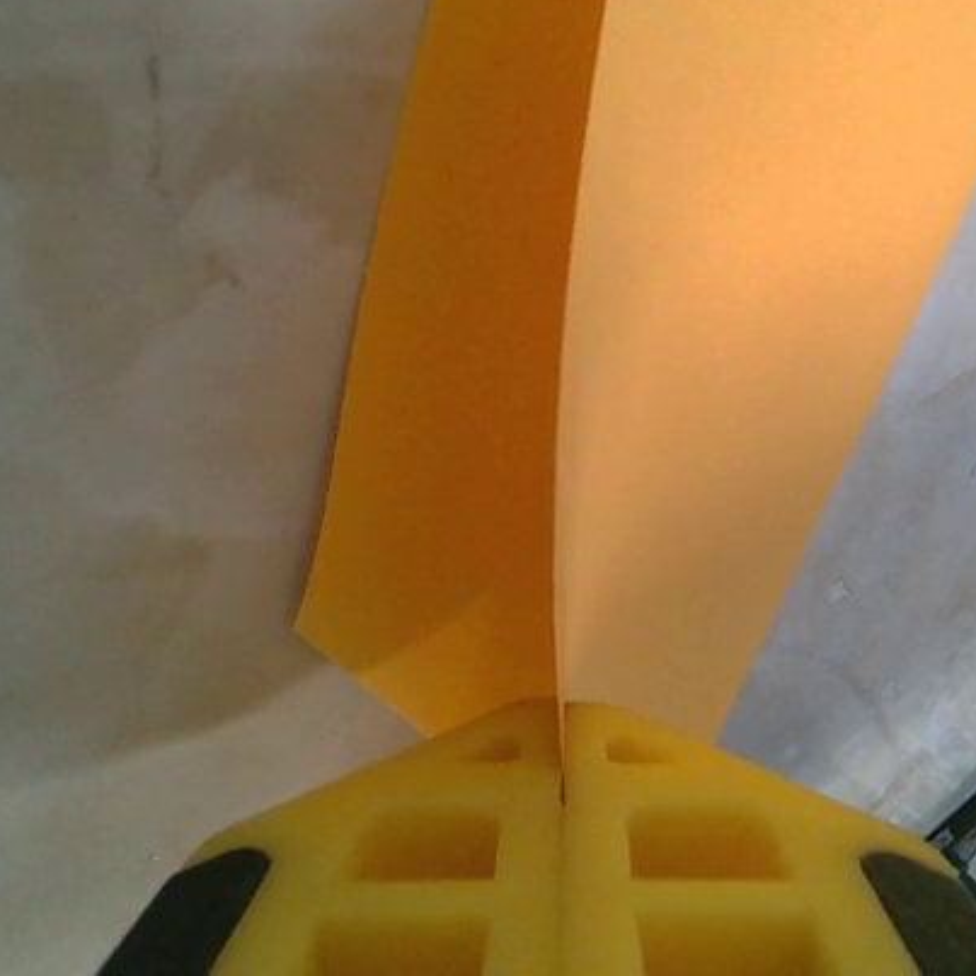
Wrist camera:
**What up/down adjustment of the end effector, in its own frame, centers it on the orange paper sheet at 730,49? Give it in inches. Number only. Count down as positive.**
-2.5

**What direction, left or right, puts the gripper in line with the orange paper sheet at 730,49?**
right

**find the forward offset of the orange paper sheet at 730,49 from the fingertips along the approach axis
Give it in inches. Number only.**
1.1

